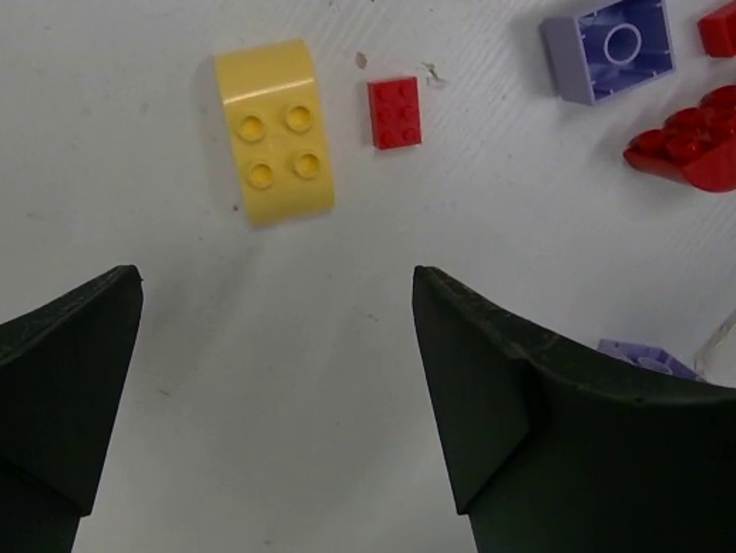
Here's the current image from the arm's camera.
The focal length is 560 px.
> In this frame rotated by 180 degrees, is the tiny red lego at <395, 119> to the left or right of the small yellow lego at <268, 83>?
A: left B: right
A
> Imagine looking back at the camera from the far side of the scene. Would the lilac lego at <610, 46> be on your right or left compared to the small yellow lego at <268, 83>?
A: right B: left
B
> Suppose the lilac lego at <610, 46> is moved to where the tiny red lego at <395, 119> now sits. Which way does it go in the image, right or left?
A: left B: right
A
